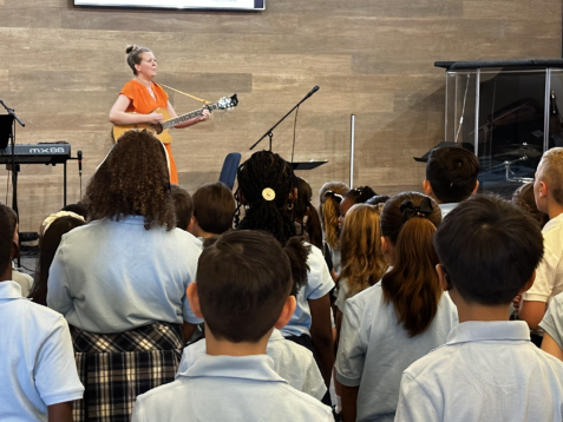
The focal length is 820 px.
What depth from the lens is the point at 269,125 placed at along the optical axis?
866 centimetres

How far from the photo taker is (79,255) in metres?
2.12

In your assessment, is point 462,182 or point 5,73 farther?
point 5,73

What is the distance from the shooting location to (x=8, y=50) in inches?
303

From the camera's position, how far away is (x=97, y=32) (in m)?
7.94

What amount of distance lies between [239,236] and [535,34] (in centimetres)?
880

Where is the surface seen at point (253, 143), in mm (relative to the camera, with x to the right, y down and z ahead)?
(-299, -714, 8601)

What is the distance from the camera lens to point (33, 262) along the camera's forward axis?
6890 millimetres

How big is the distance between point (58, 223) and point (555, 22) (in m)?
8.21

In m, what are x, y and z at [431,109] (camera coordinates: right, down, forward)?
(1.66, -1.13, 9.16)

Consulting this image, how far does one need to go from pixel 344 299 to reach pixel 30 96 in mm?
5861

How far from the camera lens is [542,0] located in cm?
942

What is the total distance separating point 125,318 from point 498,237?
3.51ft

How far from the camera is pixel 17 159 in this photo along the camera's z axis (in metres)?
6.11

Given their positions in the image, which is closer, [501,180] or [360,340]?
[360,340]

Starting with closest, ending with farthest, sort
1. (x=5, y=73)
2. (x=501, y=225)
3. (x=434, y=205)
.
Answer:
(x=501, y=225)
(x=434, y=205)
(x=5, y=73)

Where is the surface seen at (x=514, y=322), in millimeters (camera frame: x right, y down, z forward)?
(400, 192, 1438)

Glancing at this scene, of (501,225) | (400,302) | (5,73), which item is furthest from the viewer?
(5,73)

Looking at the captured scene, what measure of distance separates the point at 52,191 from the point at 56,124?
664 mm

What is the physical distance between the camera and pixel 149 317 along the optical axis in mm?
2146

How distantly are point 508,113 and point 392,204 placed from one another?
6.05 metres

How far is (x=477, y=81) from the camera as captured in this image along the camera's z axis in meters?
8.21

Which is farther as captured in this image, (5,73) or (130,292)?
(5,73)
